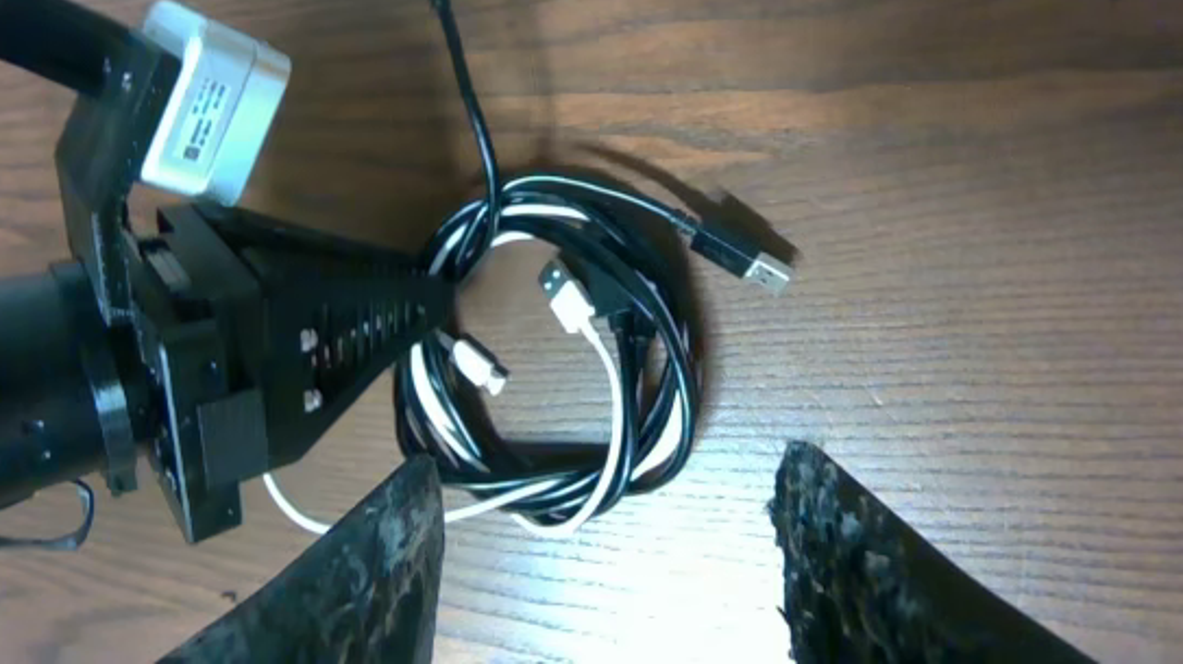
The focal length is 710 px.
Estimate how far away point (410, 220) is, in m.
0.282
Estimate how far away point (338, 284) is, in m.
0.213
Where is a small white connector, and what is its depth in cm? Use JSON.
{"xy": [571, 305], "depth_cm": 24.8}
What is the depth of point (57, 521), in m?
0.356
